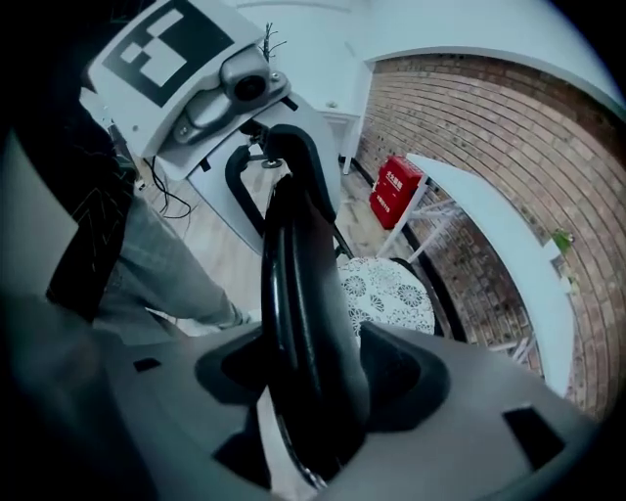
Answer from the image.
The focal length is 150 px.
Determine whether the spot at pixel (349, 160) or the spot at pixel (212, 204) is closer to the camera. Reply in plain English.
Pretty sure it's the spot at pixel (212, 204).
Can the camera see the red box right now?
Yes
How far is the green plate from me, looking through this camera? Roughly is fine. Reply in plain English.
No green plate in view, so I can't say.
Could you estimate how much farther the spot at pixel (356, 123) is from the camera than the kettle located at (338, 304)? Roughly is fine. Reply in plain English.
I can't answer that: there isn't a kettle in the photo.
